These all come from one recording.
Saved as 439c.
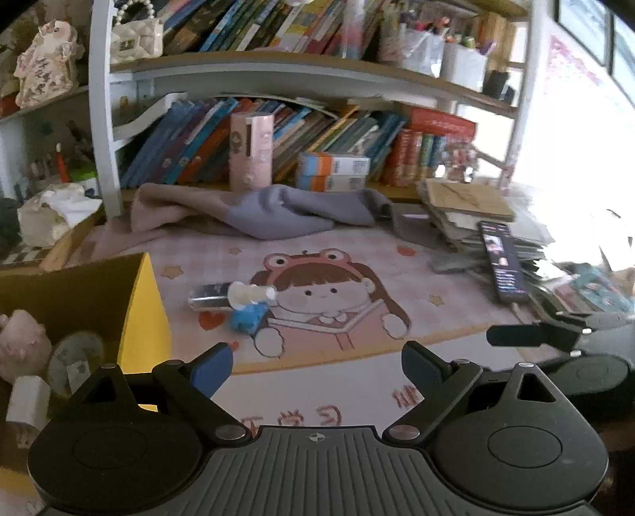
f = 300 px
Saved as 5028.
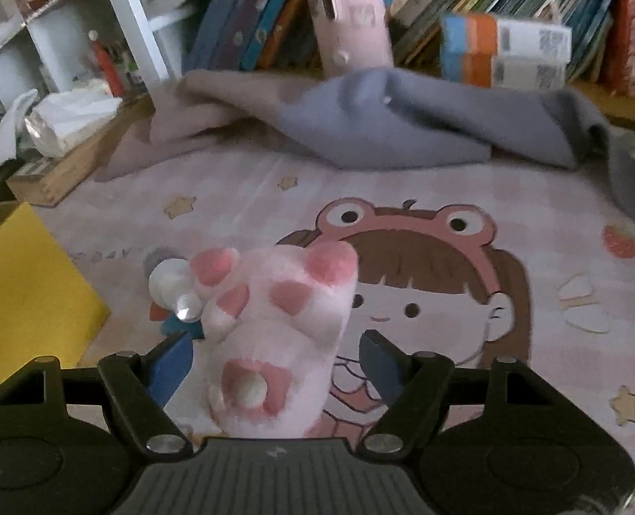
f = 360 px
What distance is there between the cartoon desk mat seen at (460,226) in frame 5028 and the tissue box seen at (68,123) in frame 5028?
0.436 metres
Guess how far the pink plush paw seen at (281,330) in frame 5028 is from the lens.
0.154 metres
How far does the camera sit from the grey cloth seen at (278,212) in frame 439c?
0.501 metres
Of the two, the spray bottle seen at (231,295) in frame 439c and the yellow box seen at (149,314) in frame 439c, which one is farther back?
the spray bottle
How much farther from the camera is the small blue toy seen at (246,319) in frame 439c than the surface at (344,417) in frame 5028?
0.142 metres
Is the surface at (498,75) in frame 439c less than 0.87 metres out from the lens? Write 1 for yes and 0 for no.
1
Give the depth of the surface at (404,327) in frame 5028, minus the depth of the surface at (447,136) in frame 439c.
-0.433 metres
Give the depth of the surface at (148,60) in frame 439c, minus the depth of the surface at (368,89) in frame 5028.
0.053 metres
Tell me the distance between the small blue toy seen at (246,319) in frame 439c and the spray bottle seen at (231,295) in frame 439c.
0.034 metres
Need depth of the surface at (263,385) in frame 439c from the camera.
0.285 metres
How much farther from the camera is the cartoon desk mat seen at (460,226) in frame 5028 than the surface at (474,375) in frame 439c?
0.186 metres
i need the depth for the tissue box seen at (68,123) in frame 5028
0.350 metres
